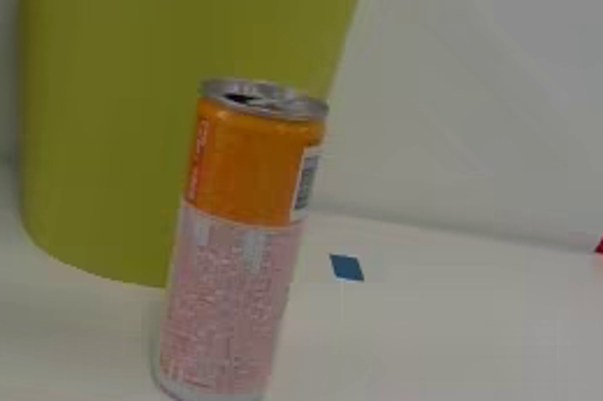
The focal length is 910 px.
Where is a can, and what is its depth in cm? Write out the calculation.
Location: (251, 168)
Endpoints: (177, 235), (295, 256)
Apparent size = sqrt((295 - 177)**2 + (256 - 235)**2) = 120 px
Actual size ~ 4.9 cm
Distance from the camera = focal length * actual size / apparent size = 910 * 4.9 / 120 = 37.2 cm
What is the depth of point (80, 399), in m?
0.384
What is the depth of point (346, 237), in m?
0.627
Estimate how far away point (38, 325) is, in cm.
43.6
